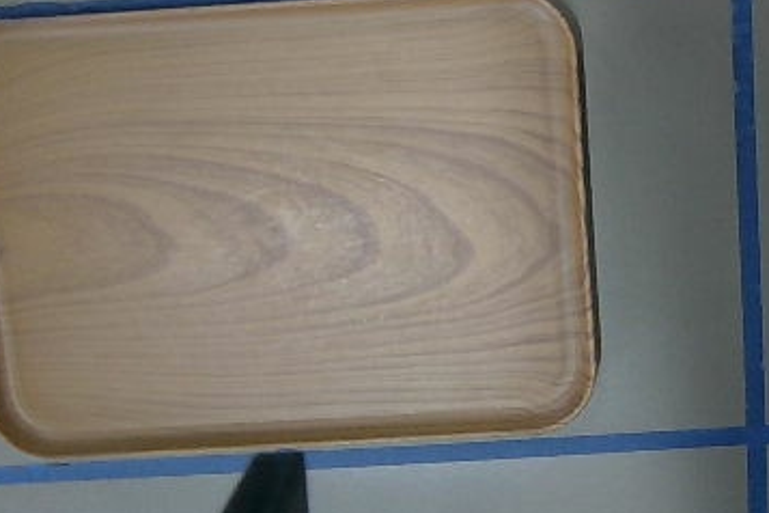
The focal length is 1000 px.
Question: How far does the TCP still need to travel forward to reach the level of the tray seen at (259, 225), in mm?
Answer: 337 mm more.

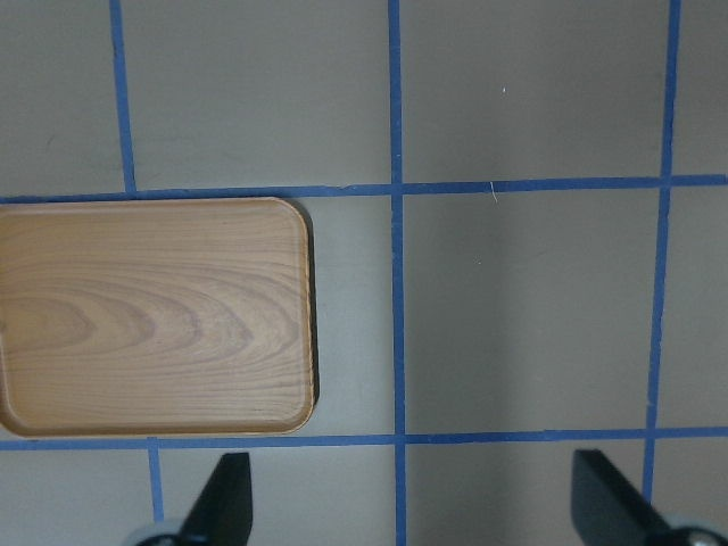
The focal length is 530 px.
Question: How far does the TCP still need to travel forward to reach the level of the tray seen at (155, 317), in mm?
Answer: 338 mm more.

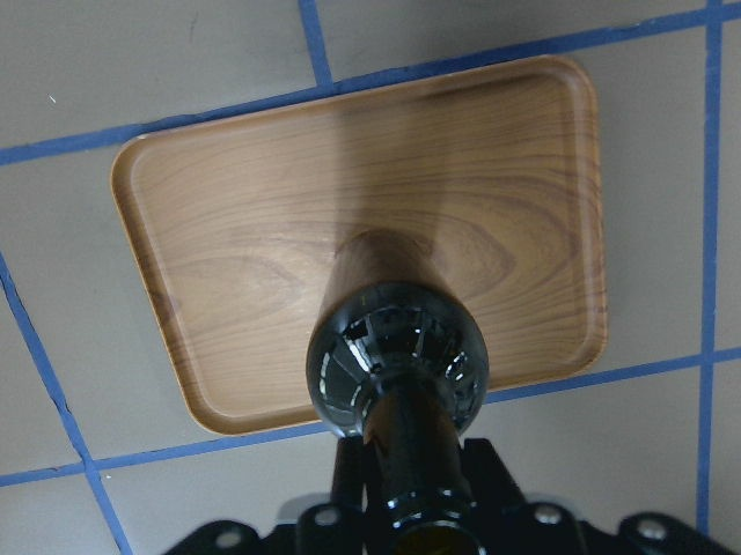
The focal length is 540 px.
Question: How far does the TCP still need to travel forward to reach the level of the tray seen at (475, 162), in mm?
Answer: 203 mm more.

